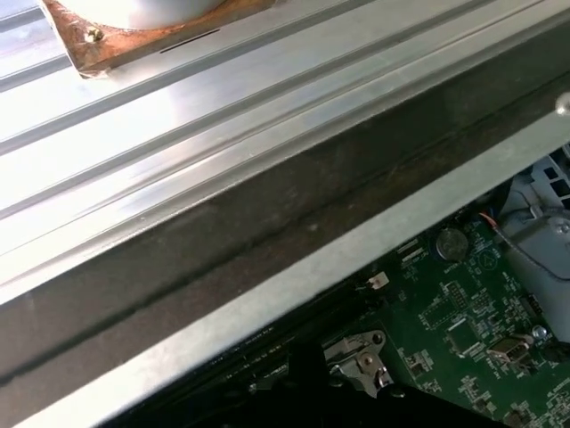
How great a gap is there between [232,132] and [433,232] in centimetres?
14.2

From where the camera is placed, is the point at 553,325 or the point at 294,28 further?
the point at 294,28

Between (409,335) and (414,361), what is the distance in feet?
0.046

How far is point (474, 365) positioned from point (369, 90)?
0.189 m

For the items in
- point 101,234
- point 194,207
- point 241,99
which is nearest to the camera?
point 194,207

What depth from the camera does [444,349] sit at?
0.197 meters

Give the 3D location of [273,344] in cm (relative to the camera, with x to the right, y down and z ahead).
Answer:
(-0.6, 6.7, 18.6)

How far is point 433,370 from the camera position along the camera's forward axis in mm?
194

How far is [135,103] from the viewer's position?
0.228m

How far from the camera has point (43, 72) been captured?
225 mm

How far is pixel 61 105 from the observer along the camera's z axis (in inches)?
8.73

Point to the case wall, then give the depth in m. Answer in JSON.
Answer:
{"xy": [268, 232], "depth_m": 0.048}

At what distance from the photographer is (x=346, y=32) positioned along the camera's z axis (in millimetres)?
259

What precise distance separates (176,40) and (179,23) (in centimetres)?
1.1

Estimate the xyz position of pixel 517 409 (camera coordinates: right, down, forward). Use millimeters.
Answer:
(130, 107, 195)

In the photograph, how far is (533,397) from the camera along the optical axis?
198 millimetres

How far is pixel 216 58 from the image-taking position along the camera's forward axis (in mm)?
241

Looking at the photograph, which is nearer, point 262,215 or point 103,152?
point 262,215
